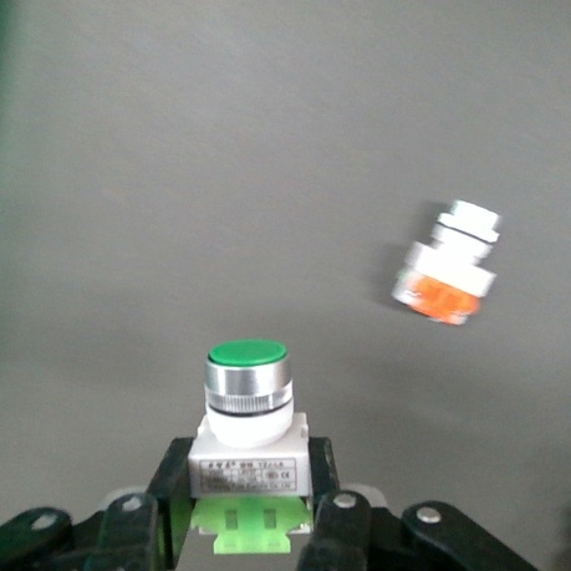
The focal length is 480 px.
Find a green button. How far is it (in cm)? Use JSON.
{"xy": [238, 353], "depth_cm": 15.2}
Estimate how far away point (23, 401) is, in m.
0.319
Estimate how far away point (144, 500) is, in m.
0.119
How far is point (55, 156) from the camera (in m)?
0.280
